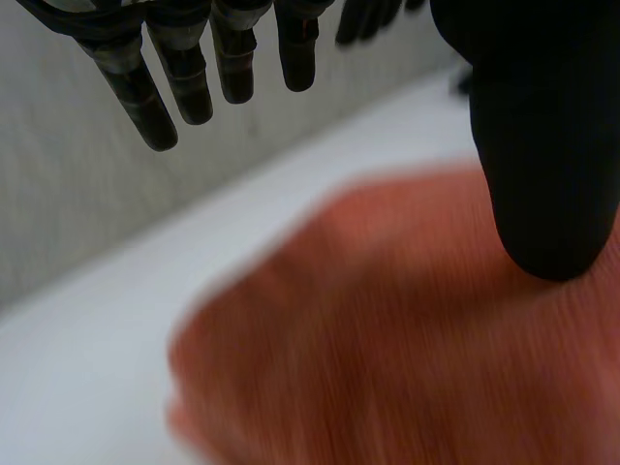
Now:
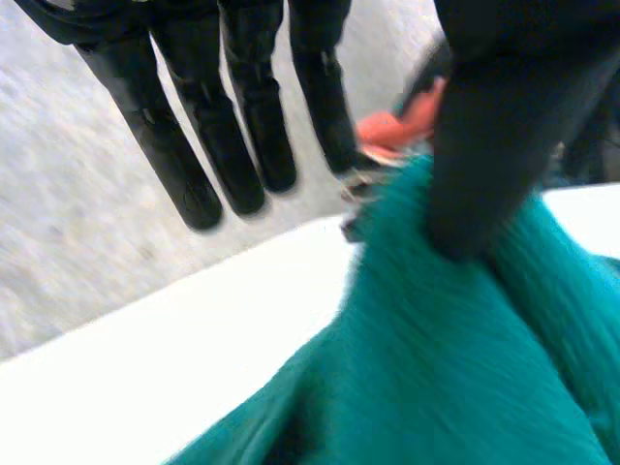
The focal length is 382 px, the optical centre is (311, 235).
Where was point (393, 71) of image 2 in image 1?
out of view
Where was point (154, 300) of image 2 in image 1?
[274, 212]
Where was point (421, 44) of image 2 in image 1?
out of view
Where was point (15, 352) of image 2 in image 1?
[169, 261]
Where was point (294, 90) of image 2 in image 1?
out of view
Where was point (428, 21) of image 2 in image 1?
out of view
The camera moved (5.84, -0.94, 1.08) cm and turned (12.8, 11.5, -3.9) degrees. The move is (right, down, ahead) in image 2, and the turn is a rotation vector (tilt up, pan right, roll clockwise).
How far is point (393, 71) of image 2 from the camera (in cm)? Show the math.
In image 1: out of view, so can't triangulate
Depth by eye ≈ 121.2 cm
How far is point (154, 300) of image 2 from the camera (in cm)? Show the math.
In image 1: (274, 212)
Lens distortion: small
Corrected for the turn = (274, 212) rotated by (-12.8, -11.5, 3.9) degrees = (192, 294)
Disparity in x = 192 - 154 = 38 px
Pixels from centre = 192 - 311 = -119 px
Depth = (focal length * move right - pixels from centre * move ahead) / disparity = (382 * 5.84 - (-119) * 1.08) / 38 = (2230.88 - (-128.52)) / 38 = 2359.4 / 38 = 62.1 cm
